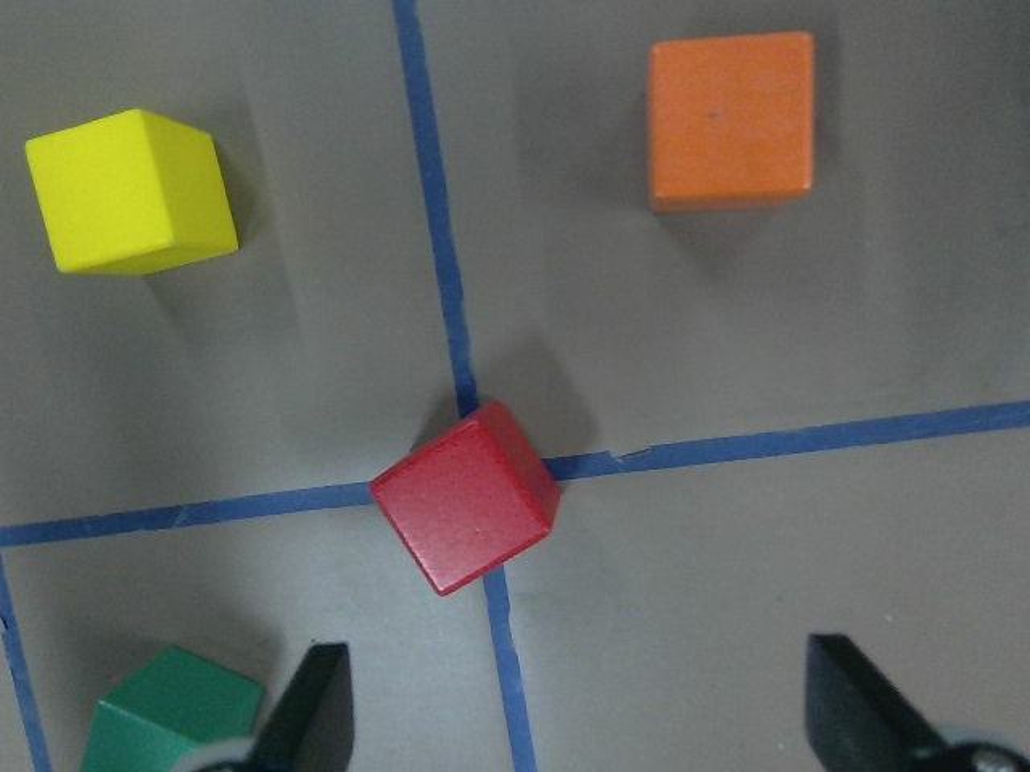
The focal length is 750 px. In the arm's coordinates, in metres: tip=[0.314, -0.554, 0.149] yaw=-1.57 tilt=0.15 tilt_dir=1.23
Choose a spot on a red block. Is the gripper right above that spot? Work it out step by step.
Red block: pixel (470, 499)
Spot straight below the gripper: (600, 504)
Gap right in the picture ≈ -0.043 m
Gap up in the picture ≈ 0.013 m
Picture right, in the arm's axes = (cos(yaw), sin(yaw)) = (cos(-1.57), sin(-1.57)) = (0.001, -1.000)
Picture up, in the arm's axes = (-sin(yaw), cos(yaw)) = (1.000, 0.001)
Move = gap right × picture right + gap up × picture up = -0.043 × (0.001, -1.000) + 0.013 × (1.000, 0.001) = (0.013, 0.043) m
Target = tip + move = (0.314, -0.554) + (0.013, 0.043) = (0.327, -0.511) m
Length of the move = √(0.013² + 0.043²) = 0.045 m
Lined up (within 0.02 m)? 0.045 ≥ 0.02, so no
